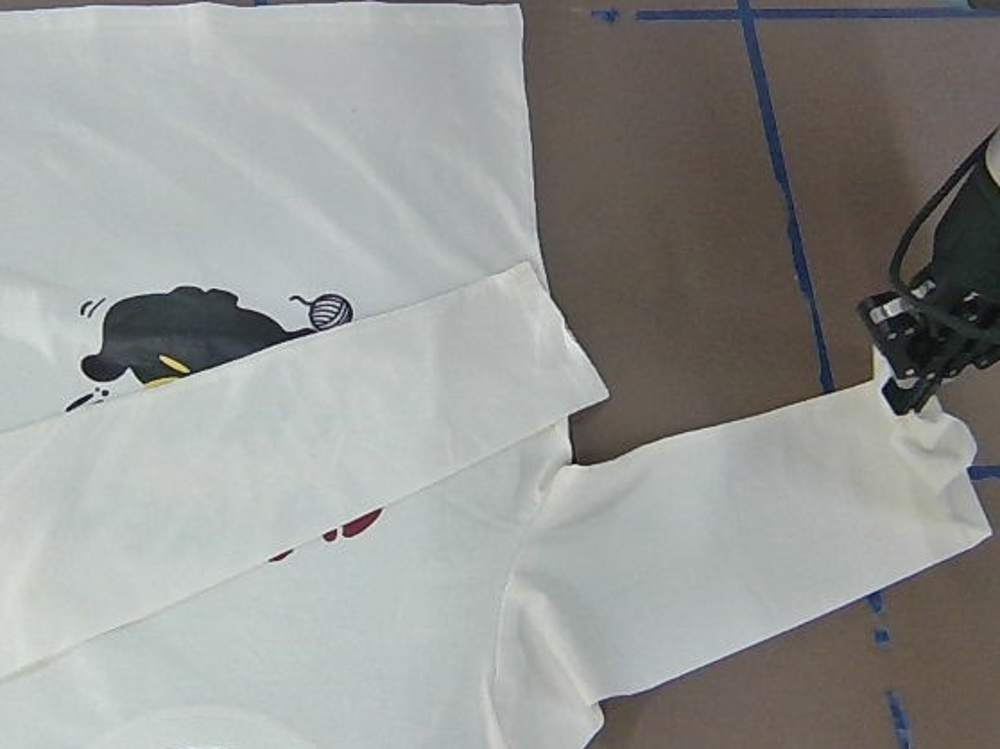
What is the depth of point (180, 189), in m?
0.921
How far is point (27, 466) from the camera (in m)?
0.822
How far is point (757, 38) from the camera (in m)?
1.018
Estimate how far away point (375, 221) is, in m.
0.924
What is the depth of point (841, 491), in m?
0.852
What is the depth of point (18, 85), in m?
0.960
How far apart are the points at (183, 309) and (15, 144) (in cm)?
19.3
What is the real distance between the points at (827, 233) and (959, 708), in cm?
34.9
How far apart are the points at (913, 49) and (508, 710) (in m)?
0.640
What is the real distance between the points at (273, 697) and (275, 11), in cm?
53.8
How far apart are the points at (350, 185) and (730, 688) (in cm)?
44.1
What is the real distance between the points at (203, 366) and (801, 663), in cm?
44.6
